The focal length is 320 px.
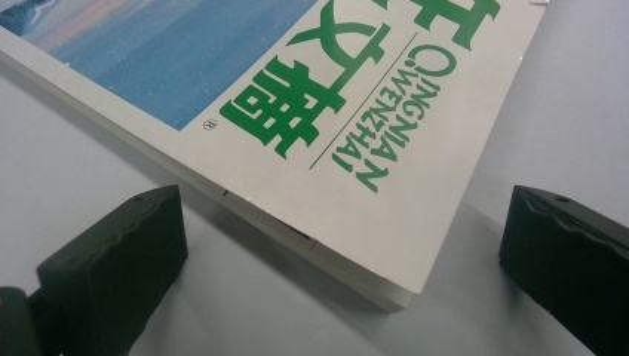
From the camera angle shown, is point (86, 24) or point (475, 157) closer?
point (475, 157)

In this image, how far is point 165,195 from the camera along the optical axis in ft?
0.248

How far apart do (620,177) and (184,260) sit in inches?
5.53

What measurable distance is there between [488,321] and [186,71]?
11.6 cm

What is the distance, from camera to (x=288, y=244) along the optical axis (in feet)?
0.310

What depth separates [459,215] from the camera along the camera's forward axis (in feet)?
0.329

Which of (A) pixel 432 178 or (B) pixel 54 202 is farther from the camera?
(B) pixel 54 202

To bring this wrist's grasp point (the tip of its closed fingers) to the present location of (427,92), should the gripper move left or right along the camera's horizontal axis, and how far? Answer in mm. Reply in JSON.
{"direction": "right", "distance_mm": 25}

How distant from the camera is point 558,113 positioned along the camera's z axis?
0.117m

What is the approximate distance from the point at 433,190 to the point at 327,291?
1.58 inches

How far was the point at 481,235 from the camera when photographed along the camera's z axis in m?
0.097

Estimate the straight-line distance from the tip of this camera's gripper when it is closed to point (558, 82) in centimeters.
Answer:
9.7

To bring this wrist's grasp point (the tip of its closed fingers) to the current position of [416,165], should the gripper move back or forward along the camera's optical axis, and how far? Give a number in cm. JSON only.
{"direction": "back", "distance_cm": 2.9}

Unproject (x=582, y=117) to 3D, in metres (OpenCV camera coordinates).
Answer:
(0.097, -0.022, 0.116)

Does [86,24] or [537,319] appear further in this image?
[86,24]

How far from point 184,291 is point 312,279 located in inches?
1.42

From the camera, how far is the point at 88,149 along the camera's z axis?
112mm

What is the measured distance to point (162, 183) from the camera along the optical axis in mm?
106

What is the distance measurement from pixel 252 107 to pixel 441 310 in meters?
0.078

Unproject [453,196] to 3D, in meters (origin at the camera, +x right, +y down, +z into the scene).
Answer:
(0.034, 0.005, 0.079)

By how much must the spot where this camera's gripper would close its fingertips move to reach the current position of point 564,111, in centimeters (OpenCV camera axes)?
(8.3, -3.0, 0.5)

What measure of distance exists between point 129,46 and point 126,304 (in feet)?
0.291

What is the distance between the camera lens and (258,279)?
9.2 centimetres

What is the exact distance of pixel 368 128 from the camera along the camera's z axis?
3.53 inches

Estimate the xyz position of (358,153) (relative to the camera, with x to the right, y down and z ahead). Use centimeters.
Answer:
(1.2, -0.6, 8.5)
